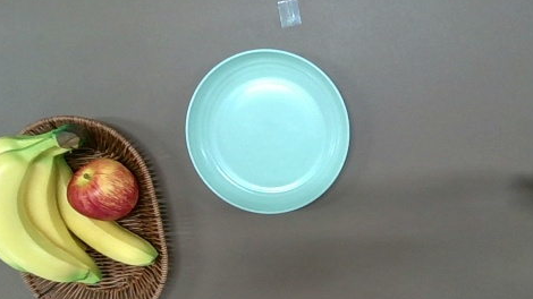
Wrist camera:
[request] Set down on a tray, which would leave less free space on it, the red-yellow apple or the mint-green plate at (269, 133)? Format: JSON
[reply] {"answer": "the mint-green plate"}
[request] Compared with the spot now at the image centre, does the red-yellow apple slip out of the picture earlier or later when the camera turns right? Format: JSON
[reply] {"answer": "earlier"}
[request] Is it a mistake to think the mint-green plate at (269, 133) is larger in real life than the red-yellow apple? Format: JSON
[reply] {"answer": "no"}
